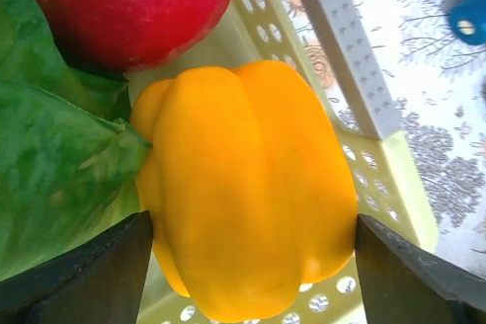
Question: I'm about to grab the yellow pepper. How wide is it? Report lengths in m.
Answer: 0.067 m.

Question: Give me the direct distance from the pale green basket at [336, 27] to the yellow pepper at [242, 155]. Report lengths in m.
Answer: 0.054 m.

